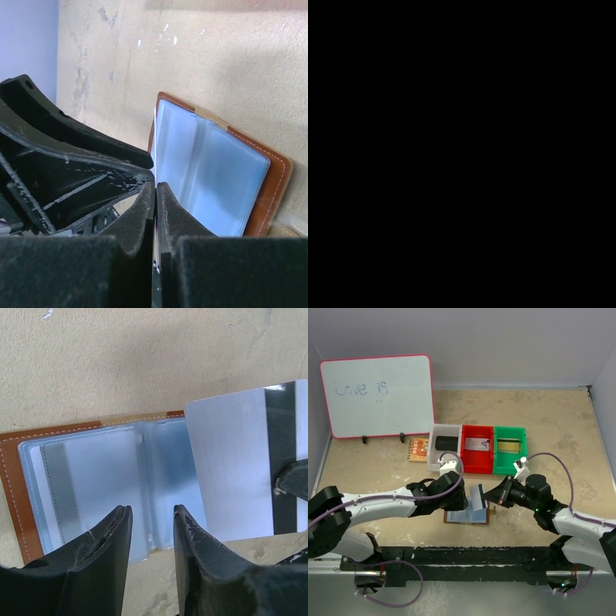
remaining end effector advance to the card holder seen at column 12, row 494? 1.0 cm
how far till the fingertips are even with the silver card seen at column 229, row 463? 1.1 cm
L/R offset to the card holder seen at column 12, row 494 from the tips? left 7.8 cm
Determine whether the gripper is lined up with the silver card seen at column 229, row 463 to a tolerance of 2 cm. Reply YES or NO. NO
